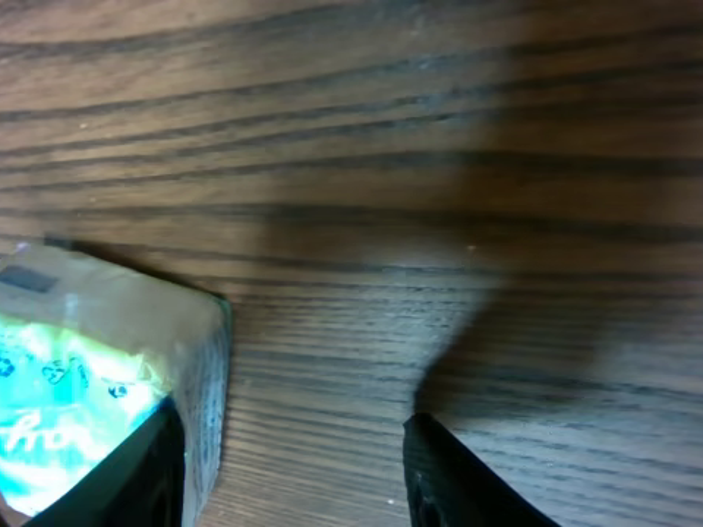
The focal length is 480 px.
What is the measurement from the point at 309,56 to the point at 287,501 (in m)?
0.113

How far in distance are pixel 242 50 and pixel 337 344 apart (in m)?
0.057

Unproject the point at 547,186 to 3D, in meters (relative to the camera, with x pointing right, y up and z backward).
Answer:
(0.028, 0.011, -0.071)

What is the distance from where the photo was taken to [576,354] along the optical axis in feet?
0.271

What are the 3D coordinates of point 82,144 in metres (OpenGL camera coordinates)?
(-0.054, 0.024, -0.090)

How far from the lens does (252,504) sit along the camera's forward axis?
0.135 m

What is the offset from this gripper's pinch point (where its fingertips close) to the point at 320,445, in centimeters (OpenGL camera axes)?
(0.1, -0.9, -1.8)

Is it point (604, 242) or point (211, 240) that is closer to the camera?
point (604, 242)

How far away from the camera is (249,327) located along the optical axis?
0.101 m

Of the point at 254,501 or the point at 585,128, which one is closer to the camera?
the point at 585,128

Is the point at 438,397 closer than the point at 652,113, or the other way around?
the point at 652,113

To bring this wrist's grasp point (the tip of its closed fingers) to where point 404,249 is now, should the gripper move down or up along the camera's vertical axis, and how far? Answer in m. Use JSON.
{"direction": "up", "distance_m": 0.037}

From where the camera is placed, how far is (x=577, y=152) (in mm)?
68

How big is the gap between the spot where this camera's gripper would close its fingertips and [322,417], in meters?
0.014

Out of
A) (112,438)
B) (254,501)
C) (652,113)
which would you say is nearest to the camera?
(652,113)

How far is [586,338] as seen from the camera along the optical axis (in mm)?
81

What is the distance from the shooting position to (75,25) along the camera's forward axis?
7.8 cm

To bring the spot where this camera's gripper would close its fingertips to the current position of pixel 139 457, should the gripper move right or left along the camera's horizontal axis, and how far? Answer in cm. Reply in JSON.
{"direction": "left", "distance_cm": 2.3}

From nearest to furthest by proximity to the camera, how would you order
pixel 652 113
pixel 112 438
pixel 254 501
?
pixel 652 113, pixel 112 438, pixel 254 501

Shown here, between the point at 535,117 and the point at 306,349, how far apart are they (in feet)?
0.198

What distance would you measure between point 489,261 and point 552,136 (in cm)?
2.1

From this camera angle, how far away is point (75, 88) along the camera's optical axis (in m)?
0.084

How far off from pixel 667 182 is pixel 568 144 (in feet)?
0.044

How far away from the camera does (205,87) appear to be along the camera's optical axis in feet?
0.254

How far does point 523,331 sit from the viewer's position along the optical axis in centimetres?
8.3

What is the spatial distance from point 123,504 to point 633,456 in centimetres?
8.6

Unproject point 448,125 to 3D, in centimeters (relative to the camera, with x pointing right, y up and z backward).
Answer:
(1.4, 2.0, -7.0)
